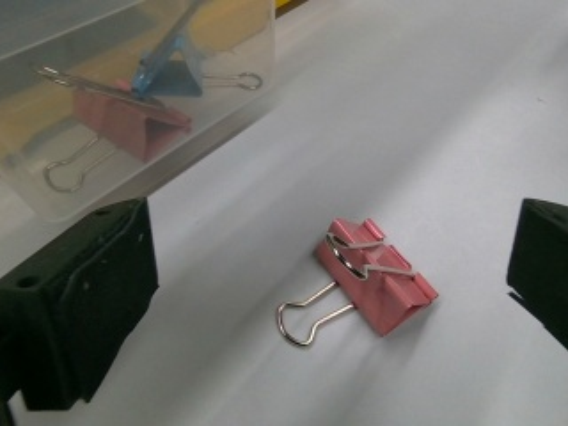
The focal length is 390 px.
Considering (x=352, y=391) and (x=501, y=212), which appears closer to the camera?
(x=352, y=391)

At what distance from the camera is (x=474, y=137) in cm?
19.8

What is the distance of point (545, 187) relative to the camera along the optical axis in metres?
0.179

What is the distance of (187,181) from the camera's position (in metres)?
0.183

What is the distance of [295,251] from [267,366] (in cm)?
4.7

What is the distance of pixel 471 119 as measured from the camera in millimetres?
206

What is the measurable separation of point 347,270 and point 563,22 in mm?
266

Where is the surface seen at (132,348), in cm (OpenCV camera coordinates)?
(-5.4, 4.8, 14.0)

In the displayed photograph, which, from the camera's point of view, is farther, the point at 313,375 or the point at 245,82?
the point at 245,82

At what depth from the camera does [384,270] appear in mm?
133

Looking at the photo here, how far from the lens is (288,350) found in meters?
0.138

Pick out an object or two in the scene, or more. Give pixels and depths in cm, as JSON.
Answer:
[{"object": "pink binder clip", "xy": [377, 284], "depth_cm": 13.3}]

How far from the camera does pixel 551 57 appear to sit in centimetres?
23.9

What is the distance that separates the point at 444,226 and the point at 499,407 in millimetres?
73

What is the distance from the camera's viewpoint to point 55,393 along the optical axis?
0.065m

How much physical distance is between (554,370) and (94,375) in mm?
147

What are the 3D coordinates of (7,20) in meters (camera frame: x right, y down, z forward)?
(-0.059, -0.041, 0.085)

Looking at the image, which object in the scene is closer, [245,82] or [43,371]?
[43,371]
